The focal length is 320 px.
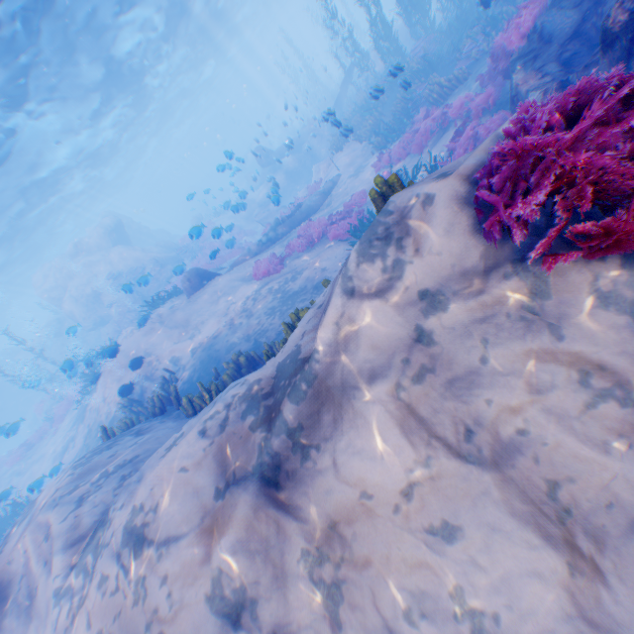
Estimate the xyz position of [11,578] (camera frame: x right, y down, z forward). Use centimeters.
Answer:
(-499, 426, 517)

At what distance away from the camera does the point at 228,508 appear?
3084 mm

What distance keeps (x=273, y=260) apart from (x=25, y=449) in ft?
70.8

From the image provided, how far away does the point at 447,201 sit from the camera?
2732 mm

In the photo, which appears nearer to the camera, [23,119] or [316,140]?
[23,119]

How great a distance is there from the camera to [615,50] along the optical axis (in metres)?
4.58

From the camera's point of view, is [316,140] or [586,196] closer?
[586,196]

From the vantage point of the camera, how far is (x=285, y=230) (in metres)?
16.2

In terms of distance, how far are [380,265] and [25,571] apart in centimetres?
727

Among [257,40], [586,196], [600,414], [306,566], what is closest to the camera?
[586,196]

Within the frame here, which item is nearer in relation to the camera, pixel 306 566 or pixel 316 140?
pixel 306 566

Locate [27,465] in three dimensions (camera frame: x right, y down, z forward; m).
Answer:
(-17.71, 9.05, 19.38)

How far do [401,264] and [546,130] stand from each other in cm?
139

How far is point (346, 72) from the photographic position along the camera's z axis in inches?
902

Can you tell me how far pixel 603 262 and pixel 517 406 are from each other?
3.95ft

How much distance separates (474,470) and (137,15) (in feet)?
87.1

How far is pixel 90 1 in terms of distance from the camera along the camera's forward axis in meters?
14.1

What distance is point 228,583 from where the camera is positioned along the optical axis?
9.23 ft

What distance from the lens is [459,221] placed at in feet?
8.80

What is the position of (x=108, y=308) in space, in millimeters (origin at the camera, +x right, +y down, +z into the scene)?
(-16826, -679, 25578)

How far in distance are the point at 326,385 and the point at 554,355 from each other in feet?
5.92

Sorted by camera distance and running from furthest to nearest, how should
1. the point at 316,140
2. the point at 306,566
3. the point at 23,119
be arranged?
the point at 316,140
the point at 23,119
the point at 306,566

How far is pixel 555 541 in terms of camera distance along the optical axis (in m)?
2.06
